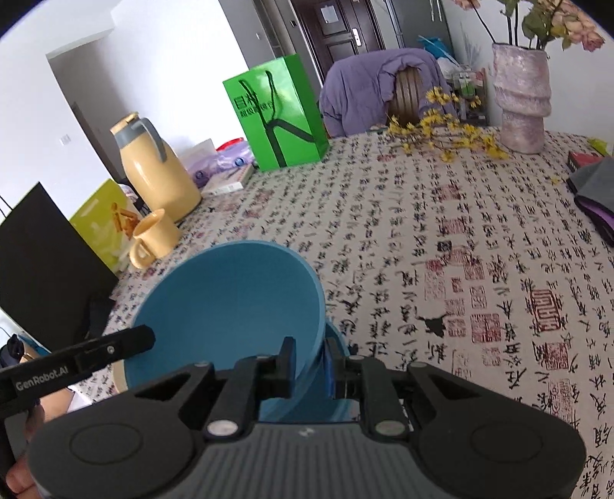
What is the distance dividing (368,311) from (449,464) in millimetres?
294

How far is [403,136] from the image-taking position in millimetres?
558

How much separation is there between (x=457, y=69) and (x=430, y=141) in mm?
1627

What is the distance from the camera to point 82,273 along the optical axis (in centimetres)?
50.3

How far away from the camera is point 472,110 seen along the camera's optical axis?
156.5 centimetres

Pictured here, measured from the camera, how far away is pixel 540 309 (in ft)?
0.81

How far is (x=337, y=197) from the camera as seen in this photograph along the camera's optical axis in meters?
0.52

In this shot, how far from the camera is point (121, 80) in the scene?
2.37 meters

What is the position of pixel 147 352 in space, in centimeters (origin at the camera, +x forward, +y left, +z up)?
(17.4, 11.2, -5.3)

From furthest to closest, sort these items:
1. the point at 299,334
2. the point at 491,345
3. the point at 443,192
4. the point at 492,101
the point at 492,101
the point at 443,192
the point at 491,345
the point at 299,334

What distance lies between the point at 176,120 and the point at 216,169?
292.6 cm

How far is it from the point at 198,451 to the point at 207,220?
0.65 m

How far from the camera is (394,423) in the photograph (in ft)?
0.19

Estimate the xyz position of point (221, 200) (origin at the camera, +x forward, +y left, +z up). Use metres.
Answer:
(0.679, 0.216, 0.193)

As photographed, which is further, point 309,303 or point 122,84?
point 122,84

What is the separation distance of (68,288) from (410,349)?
66.4 centimetres

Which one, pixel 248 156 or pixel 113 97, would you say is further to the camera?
pixel 113 97

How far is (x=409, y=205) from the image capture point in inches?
17.29

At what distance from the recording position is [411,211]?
0.43 m

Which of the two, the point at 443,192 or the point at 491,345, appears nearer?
the point at 491,345

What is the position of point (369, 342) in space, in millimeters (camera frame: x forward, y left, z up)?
(305, -68, -72)

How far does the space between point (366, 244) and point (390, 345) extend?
0.550 ft

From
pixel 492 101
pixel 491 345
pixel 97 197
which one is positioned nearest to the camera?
pixel 491 345
